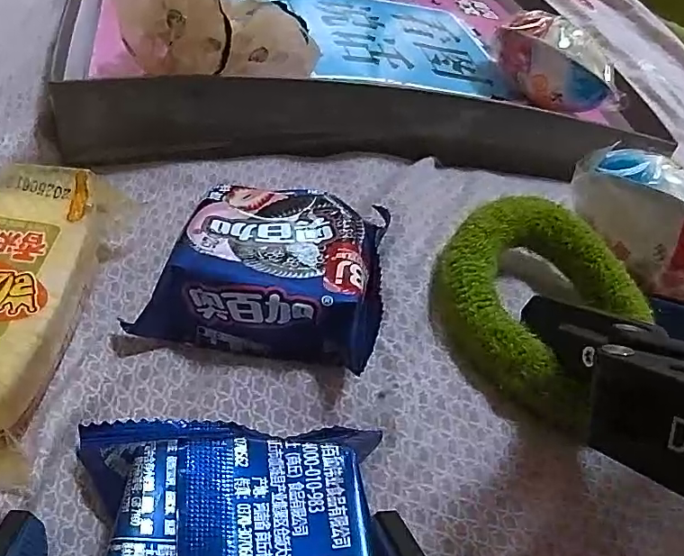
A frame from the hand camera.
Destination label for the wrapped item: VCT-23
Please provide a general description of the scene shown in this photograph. Several packaged items lie on a pale patterned cloth, together with a fuzzy ring-shaped object. Behind them is a shallow open box with a printed interior that holds further items. Dark gripper parts are visible at the edges of the view.
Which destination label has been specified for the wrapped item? VCT-23
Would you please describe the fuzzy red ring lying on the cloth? The fuzzy ring on the cloth is green, not red.
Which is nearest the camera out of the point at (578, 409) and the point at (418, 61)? The point at (578, 409)
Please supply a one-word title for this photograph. Snacks
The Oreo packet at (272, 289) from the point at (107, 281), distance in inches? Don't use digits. Two inches
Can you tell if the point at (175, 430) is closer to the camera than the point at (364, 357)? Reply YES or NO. YES
